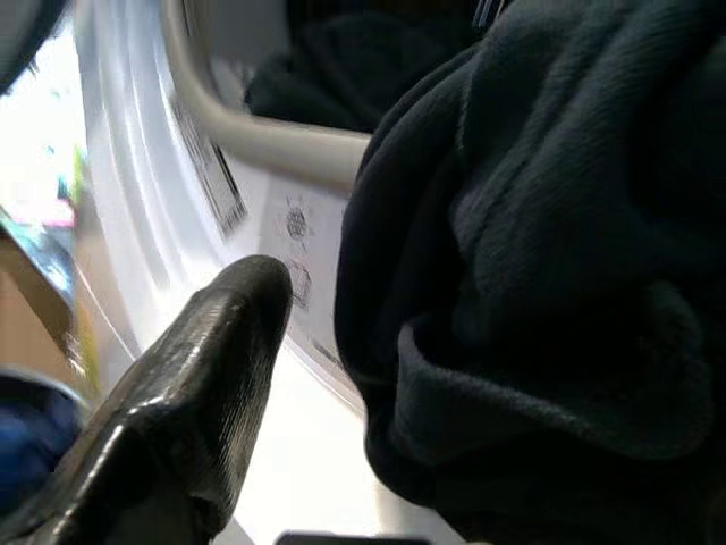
Can you tell how much farther the camera is from the spot at pixel (136,86) than from the spot at pixel (328,416)? Measure in millimetres. Just the number.
61
From the camera, how far is the spot at pixel (230,192)? Measure in millimetres. Just the number.
198
How far back from the lens is the spot at pixel (127,162)? Measure in millimetres. Just the number.
246
